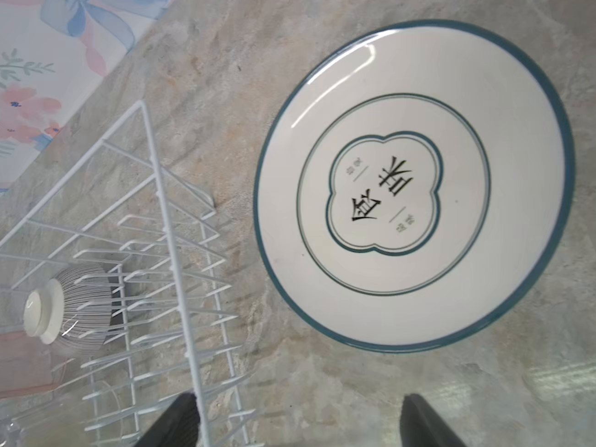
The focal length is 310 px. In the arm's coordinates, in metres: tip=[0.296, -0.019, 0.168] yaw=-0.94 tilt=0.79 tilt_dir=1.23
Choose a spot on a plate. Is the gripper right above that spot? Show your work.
Plate: at (415, 176)
Where the gripper would land: (384, 349)
Error right in the picture ≈ 0.020 m
Error up in the picture ≈ 0.107 m
Picture right, in the arm's axes = (cos(yaw), sin(yaw)) = (cos(-0.94), sin(-0.94)) = (0.590, -0.808)
Picture up, in the arm's axes = (-sin(yaw), cos(yaw)) = (0.808, 0.590)
Move = error right × picture right + error up × picture up = 0.020 × (0.590, -0.808) + 0.107 × (0.808, 0.590) = (0.098, 0.047) m
Target = tip + move = (0.296, -0.019) + (0.098, 0.047) = (0.394, 0.028) m
Length of the move = √(0.098² + 0.047²) = 0.109 m
Lined up (within 0.02 m)? 0.109 ≥ 0.02, so no
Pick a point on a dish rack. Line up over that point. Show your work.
Dish rack: at (171, 348)
Where the gripper would land: (384, 349)
Error right in the picture ≈ -0.257 m
Error up in the picture ≈ -0.029 m
Picture right, in the arm's axes = (cos(yaw), sin(yaw)) = (cos(-0.94), sin(-0.94)) = (0.590, -0.808)
Picture up, in the arm's axes = (-sin(yaw), cos(yaw)) = (0.808, 0.590)
Move = error right × picture right + error up × picture up = -0.257 × (0.590, -0.808) + (-0.029) × (0.808, 0.590) = (-0.175, 0.191) m
Target = tip + move = (0.296, -0.019) + (-0.175, 0.191) = (0.121, 0.172) m
Length of the move = √((-0.175)² + 0.191²) = 0.259 m
Lined up already (within 0.02 m)? 0.259 ≥ 0.02, so no
